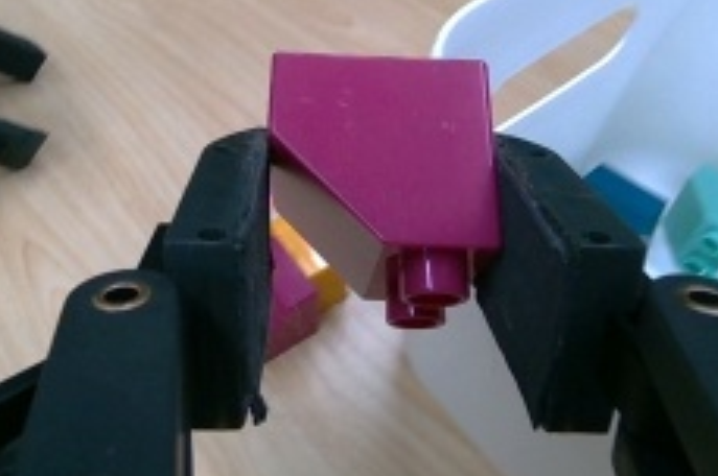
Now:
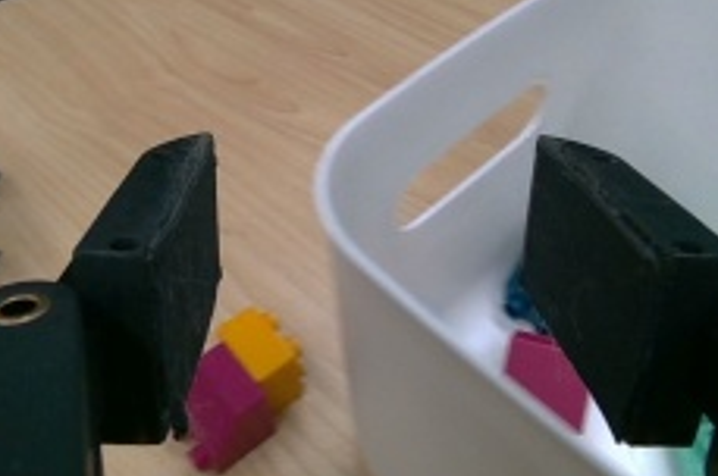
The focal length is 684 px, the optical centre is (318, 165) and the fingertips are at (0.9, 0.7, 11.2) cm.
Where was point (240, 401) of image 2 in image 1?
[291, 294]
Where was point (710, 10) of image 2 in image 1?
out of view
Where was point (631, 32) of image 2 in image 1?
out of view
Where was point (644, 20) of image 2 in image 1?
out of view
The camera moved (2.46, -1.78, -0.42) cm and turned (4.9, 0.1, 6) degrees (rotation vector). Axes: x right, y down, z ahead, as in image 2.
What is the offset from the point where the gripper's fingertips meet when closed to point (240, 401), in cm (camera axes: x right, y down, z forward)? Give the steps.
Match in image 1: (291, 294)
Lens distortion: small
With the camera's turn undone = (291, 294) rotated by (-4.9, -0.1, -6) degrees = (306, 358)
Disparity in x = 306 − 240 = 66 px
Pixels from centre = 306 − 318 = -12 px
Depth = (focal length × move right − pixels from centre × move ahead) / disparity = (684 × 2.46 − (-12) × (-0.42)) / 66 = (1682.64 − 5.04) / 66 = 1677.6 / 66 = 25.4 cm
Right of the camera = (x − centre x) × depth / focal length = (240 − 318) × 25.4 / 684 = -2.9 cm
Down from the camera = (y − centre y) × depth / focal length = (401 − 165) × 25.4 / 684 = 8.8 cm
From the fingertips = (right, down, depth) − fingertips = (-2.9, 8.8, 25.4) − (0.9, 0.7, 11.2) = (-3.8, 8.1, 14.2) cm
Between the fingers? no
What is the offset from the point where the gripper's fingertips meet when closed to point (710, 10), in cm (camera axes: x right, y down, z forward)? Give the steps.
Match in image 1: out of view, so can't triangulate
Depth ≈ 23.9 cm
Right of the camera = (x − centre x) × depth / focal length = (710 − 318) × 23.9 / 684 = 13.7 cm
Down from the camera = (y − centre y) × depth / focal length = (10 − 165) × 23.9 / 684 = -5.4 cm
From the fingertips = (right, down, depth) − fingertips = (13.7, -5.4, 23.9) − (0.9, 0.7, 11.2) = (12.8, -6.1, 12.7) cm
Between the fingers? no
